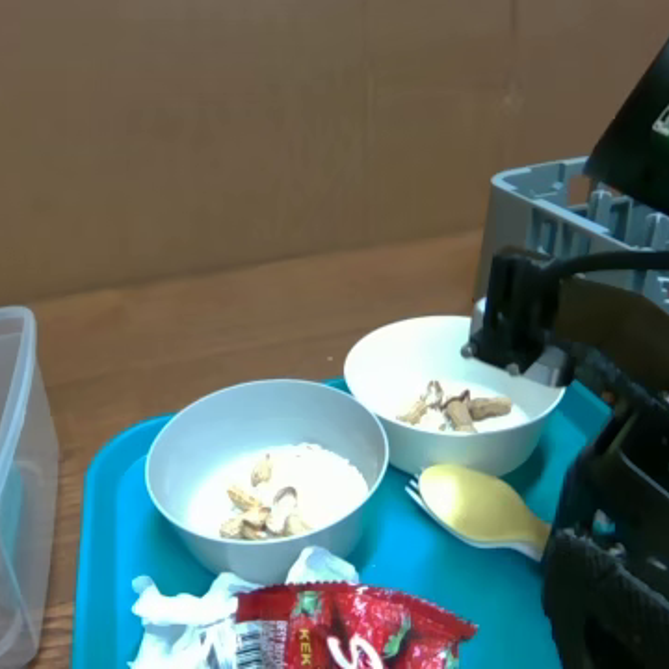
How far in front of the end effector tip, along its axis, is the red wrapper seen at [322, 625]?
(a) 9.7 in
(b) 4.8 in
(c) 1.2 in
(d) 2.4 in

(d)

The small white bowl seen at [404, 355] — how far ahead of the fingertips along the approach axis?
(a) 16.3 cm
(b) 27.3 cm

(b)

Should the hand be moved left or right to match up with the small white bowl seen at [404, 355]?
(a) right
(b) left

(a)

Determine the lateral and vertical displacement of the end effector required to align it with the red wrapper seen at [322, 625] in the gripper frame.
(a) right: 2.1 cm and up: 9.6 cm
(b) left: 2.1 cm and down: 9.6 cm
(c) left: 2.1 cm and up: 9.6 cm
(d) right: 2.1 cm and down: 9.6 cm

(d)

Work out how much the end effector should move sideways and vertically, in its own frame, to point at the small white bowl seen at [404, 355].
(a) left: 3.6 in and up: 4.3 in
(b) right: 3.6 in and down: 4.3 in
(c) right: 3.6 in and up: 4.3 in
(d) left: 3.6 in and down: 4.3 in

(b)

